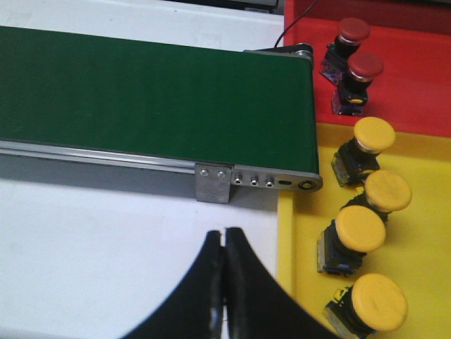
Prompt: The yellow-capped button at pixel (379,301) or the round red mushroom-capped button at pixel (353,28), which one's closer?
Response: yellow-capped button

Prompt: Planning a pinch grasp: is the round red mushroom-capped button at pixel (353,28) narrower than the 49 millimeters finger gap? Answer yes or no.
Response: yes

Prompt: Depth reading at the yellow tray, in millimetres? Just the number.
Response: 339

